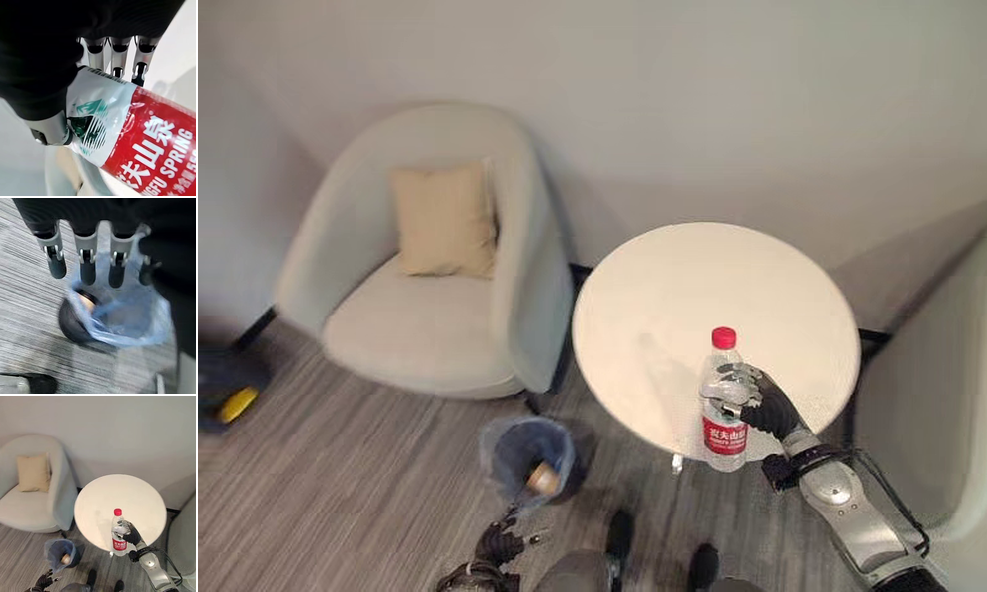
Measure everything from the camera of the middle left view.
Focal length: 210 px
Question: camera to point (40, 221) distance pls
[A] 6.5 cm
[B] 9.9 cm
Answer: B

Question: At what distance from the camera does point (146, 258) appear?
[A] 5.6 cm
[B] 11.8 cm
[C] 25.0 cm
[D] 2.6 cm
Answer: B

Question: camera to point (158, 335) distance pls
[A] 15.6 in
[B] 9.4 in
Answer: A

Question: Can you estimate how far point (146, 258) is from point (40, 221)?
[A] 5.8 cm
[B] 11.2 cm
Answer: A

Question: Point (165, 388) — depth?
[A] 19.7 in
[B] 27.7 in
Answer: B

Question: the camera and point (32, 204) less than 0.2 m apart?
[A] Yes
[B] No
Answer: A

